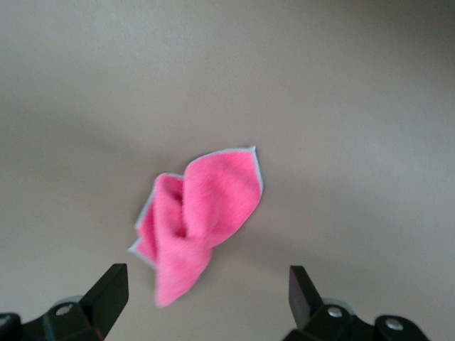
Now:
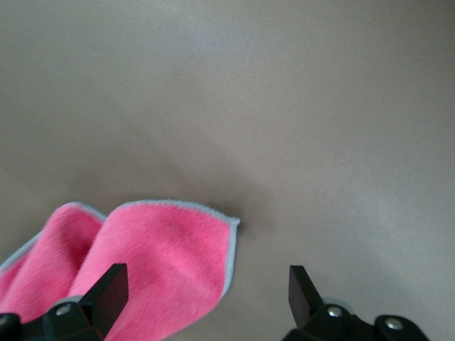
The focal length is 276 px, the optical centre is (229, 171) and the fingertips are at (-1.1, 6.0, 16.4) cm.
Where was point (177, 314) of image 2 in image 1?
[241, 210]
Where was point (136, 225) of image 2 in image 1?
[202, 168]
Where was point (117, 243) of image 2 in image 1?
[196, 179]
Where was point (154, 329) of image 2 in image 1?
[231, 223]
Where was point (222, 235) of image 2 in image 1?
[249, 160]
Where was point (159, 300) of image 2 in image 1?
[228, 206]
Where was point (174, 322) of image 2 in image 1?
[241, 215]
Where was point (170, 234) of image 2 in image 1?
[222, 167]
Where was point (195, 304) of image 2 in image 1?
[248, 201]
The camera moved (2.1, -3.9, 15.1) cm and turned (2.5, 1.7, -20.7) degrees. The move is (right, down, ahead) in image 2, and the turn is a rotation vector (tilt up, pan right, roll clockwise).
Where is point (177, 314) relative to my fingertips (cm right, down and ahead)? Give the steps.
In image 1: (241, 210)
Lens distortion: small
Without the rotation = (241, 210) rotated by (-2.5, -1.7, 20.7) degrees = (216, 222)
Disparity in y = 222 - 314 = -92 px
Pixels from centre = 222 - 171 = 51 px
Depth = (focal length * move down - pixels from centre * move ahead) / disparity = (276 * (-3.9) - 51 * 15.1) / (-92) = (-1076.4 - 770.1) / (-92) = -1846.5 / (-92) = 20.1 cm
Right of the camera = (x - centre x) * depth / focal length = (177 - 229) * 20.1 / 276 = -3.8 cm
Down from the camera = (y - centre y) * depth / focal length = (314 - 171) * 20.1 / 276 = 10.4 cm
Offset = (right, down, depth) - fingertips = (-3.8, 10.4, 20.1) - (-1.1, 6.0, 16.4) = (-2.7, 4.4, 3.7) cm
Between the fingers? no
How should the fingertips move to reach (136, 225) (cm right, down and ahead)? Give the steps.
In image 1: (202, 168)
Lens distortion: small
Without the rotation = (202, 168) rotated by (-2.5, -1.7, 20.7) degrees = (195, 169)
Disparity in x = 195 - 136 = 59 px
Pixels from centre = 195 - 229 = -34 px
Depth = (focal length * move right - pixels from centre * move ahead) / disparity = (276 * 2.1 - (-34) * 15.1) / 59 = (579.6 - (-513.4)) / 59 = 1093 / 59 = 18.5 cm
Right of the camera = (x - centre x) * depth / focal length = (136 - 229) * 18.5 / 276 = -6.2 cm
Down from the camera = (y - centre y) * depth / focal length = (225 - 171) * 18.5 / 276 = 3.6 cm
Offset = (right, down, depth) - fingertips = (-6.2, 3.6, 18.5) - (-1.1, 6.0, 16.4) = (-5.1, -2.4, 2.1) cm
Between the fingers? no
